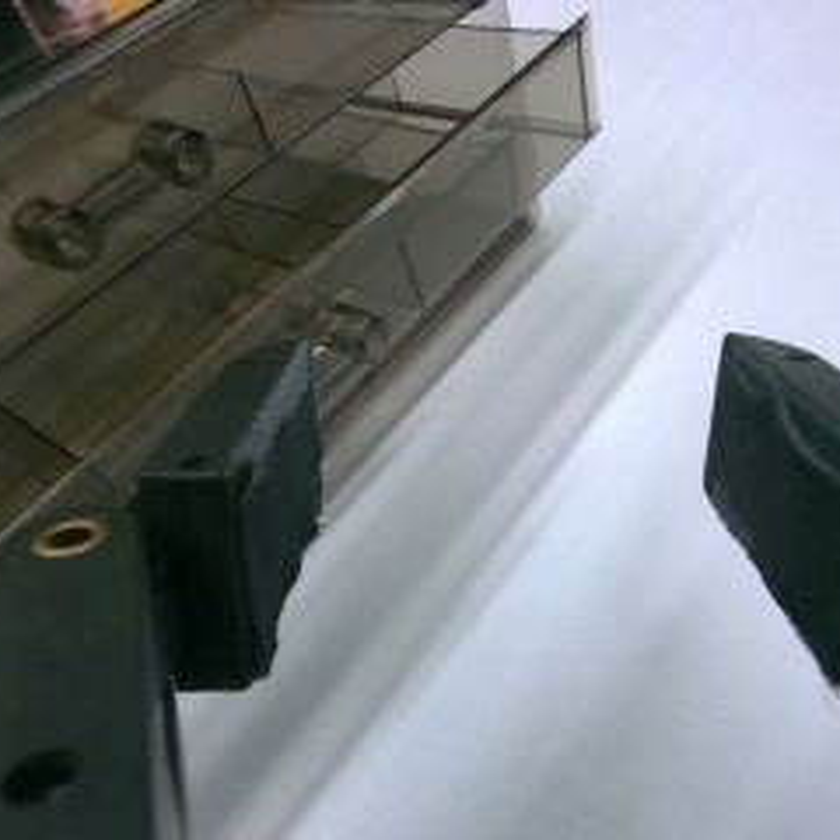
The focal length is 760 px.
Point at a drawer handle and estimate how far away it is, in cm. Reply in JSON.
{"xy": [57, 229], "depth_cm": 12.0}
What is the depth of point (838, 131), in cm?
25.0
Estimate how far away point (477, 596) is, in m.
0.159
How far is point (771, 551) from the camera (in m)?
0.092
